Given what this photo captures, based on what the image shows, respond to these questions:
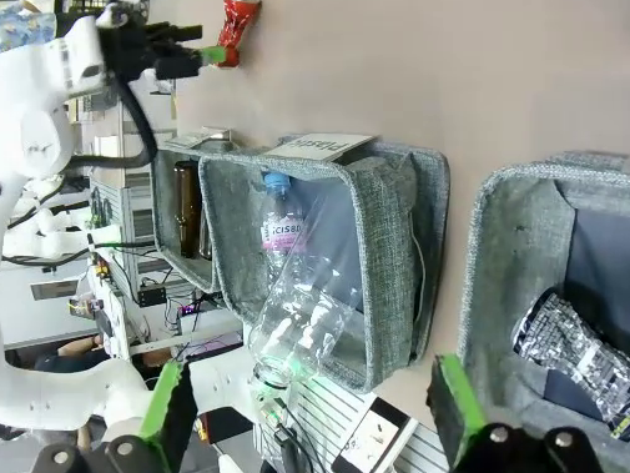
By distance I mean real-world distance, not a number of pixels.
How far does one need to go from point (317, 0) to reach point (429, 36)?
0.187m

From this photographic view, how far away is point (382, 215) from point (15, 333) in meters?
5.604

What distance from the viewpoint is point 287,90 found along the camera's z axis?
1.883ft

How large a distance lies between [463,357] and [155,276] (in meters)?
2.305

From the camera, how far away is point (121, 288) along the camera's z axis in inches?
92.28

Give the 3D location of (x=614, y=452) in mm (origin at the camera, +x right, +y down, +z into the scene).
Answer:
(236, 168, 268)

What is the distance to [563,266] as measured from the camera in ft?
0.993

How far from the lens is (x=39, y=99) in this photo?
1.504ft

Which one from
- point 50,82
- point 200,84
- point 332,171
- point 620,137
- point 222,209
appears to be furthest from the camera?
point 200,84

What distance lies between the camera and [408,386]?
0.468 metres

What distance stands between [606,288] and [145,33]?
0.584 meters

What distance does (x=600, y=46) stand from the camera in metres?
0.254

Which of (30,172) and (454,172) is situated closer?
(454,172)

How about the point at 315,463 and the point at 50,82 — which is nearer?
the point at 50,82

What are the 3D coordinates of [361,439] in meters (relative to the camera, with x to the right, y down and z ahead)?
(0.075, 0.323, 0.662)

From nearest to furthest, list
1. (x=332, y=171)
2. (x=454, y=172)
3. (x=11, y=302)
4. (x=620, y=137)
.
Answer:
(x=620, y=137), (x=332, y=171), (x=454, y=172), (x=11, y=302)

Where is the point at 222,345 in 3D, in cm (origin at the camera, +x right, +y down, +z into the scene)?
(-53.6, 63.3, 252.5)

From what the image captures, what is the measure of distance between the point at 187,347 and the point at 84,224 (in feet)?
3.075

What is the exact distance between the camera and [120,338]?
220.4cm

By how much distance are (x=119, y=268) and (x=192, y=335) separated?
0.610m

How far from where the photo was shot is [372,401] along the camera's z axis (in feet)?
2.285

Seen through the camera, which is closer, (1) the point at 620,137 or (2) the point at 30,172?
(1) the point at 620,137

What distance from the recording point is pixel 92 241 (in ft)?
6.761
